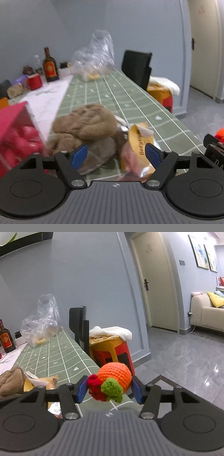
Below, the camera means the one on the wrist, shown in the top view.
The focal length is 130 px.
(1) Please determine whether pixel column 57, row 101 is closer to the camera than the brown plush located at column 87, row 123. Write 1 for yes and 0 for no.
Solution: 0
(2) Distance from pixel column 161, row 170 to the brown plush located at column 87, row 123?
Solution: about 153 mm
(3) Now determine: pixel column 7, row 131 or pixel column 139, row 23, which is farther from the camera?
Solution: pixel column 139, row 23
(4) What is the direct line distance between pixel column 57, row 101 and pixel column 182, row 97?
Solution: about 1367 mm
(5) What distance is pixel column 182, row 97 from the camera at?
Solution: about 1349 mm
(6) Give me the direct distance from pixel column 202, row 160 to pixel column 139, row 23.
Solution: about 1162 mm
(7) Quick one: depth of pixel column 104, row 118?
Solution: about 206 mm
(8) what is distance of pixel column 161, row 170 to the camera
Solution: about 71 mm
